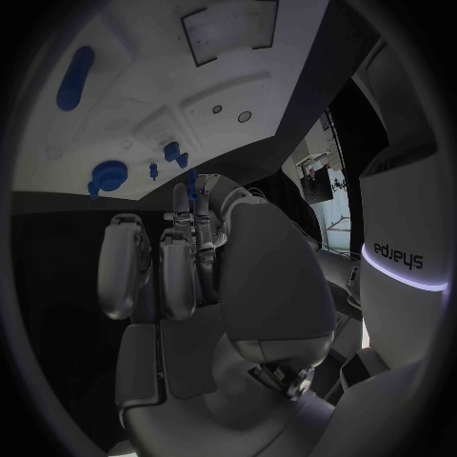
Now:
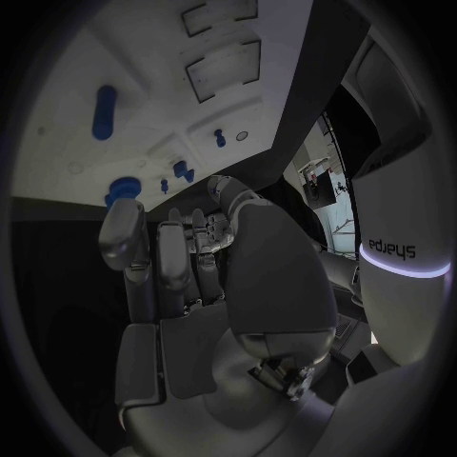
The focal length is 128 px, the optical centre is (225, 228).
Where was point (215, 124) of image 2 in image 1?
[215, 99]
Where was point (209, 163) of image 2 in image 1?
[206, 146]
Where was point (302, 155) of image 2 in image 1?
[301, 149]
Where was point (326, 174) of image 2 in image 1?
[324, 170]
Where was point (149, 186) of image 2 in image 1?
[137, 171]
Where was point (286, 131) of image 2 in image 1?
[292, 118]
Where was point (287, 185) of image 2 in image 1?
[284, 177]
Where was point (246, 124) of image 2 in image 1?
[250, 102]
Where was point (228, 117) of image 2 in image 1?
[230, 91]
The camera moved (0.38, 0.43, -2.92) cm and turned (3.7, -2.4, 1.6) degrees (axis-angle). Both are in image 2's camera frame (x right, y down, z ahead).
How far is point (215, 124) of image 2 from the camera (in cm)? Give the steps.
Match in image 1: (215, 99)
Lens distortion: too large to triangulate
Depth by eye ≈ 15.8 cm
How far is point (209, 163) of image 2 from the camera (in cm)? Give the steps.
Match in image 1: (206, 146)
Lens distortion: too large to triangulate
Depth by eye ≈ 25.8 cm
